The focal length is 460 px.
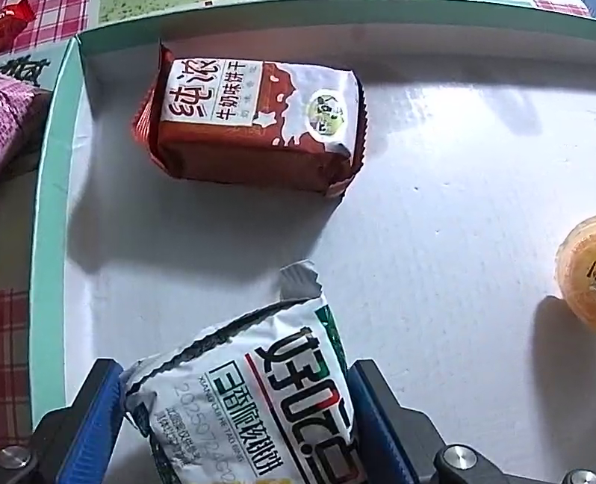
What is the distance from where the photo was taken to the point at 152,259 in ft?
0.49

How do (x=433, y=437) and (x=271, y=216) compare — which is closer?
(x=433, y=437)

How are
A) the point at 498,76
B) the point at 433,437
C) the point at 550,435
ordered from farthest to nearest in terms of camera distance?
the point at 498,76 > the point at 550,435 > the point at 433,437

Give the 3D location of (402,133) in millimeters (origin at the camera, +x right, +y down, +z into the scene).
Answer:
(42, -43, 176)

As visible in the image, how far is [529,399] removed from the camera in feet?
0.46

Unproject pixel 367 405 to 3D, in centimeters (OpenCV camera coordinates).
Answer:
(1.7, 3.7, 9.9)

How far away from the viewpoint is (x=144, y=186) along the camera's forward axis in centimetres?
16.0

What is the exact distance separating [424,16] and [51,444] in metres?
0.20

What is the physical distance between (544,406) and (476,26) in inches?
6.28

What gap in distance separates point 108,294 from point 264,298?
5.3 centimetres

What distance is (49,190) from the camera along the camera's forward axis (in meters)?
0.13

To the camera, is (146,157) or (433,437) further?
(146,157)

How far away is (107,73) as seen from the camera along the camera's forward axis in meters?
0.17

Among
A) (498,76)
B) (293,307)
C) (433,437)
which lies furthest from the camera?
(498,76)

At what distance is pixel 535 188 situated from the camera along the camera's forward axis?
17.2cm

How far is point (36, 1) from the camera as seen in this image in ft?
0.66

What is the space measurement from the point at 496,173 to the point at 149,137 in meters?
0.13

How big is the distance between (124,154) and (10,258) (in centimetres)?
6.0

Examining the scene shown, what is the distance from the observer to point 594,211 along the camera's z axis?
0.17m

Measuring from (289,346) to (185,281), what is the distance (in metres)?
0.06

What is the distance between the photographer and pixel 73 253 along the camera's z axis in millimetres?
148

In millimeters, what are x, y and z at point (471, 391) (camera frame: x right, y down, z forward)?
(60, 49, 141)
